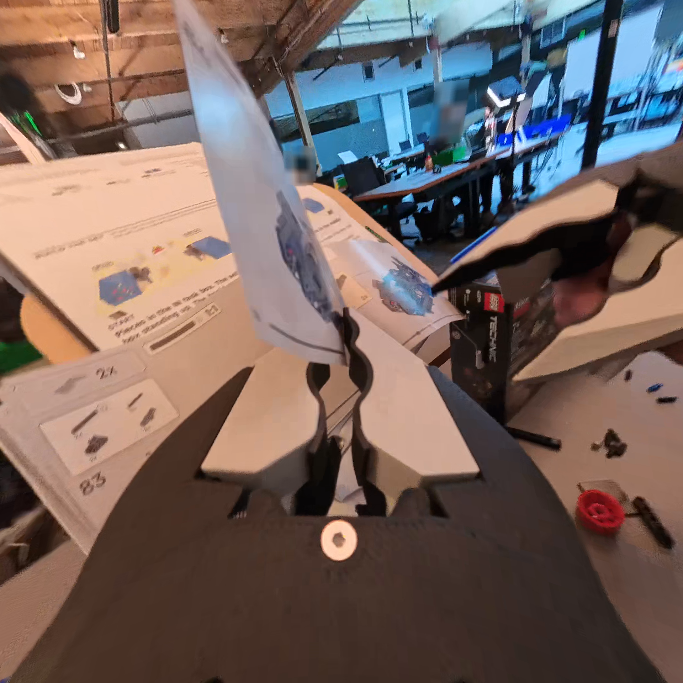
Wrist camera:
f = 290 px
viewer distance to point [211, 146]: 6.6 centimetres.
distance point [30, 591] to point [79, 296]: 42.3 centimetres.
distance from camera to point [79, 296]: 19.1 centimetres.
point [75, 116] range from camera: 493.3 centimetres.
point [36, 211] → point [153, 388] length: 19.5 centimetres.
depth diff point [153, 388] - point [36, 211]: -5.4 centimetres.
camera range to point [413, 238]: 338.4 centimetres.
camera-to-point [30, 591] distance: 34.9 centimetres.
